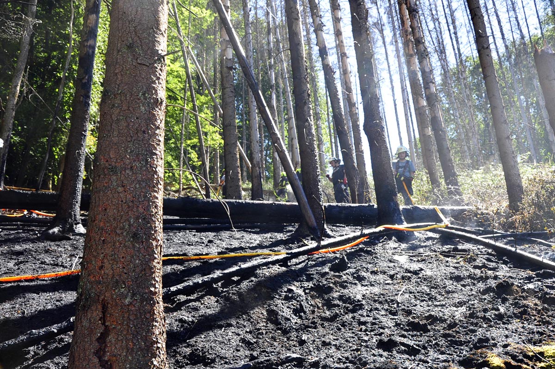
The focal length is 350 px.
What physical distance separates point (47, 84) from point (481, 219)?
15.5m

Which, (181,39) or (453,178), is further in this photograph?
(453,178)

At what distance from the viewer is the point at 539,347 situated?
245cm

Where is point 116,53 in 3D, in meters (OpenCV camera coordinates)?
(-0.96, -0.78, 2.08)

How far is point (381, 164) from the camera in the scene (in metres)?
5.87

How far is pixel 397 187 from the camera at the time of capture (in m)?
10.6

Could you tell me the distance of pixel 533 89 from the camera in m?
33.9

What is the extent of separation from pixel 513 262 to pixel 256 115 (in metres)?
10.8

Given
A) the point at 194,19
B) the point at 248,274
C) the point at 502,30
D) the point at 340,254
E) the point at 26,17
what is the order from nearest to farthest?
1. the point at 248,274
2. the point at 340,254
3. the point at 26,17
4. the point at 194,19
5. the point at 502,30

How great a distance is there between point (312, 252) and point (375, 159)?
2.25 metres

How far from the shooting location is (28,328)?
9.09 feet

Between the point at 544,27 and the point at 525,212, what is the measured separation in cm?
3515

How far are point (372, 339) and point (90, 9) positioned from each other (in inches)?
245

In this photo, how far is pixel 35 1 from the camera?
10.6 m

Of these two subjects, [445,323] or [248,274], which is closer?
[445,323]

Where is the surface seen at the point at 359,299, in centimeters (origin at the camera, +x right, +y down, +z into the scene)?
(80, 112, 338)

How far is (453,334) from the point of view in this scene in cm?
276

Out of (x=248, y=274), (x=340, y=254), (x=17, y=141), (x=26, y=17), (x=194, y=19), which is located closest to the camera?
(x=248, y=274)

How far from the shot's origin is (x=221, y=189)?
1934cm

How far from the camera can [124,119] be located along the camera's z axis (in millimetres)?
1967

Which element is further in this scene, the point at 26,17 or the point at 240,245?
the point at 26,17

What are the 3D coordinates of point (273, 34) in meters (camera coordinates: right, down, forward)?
(-0.33, -11.28, 26.28)

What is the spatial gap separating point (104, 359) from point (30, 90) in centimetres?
1488
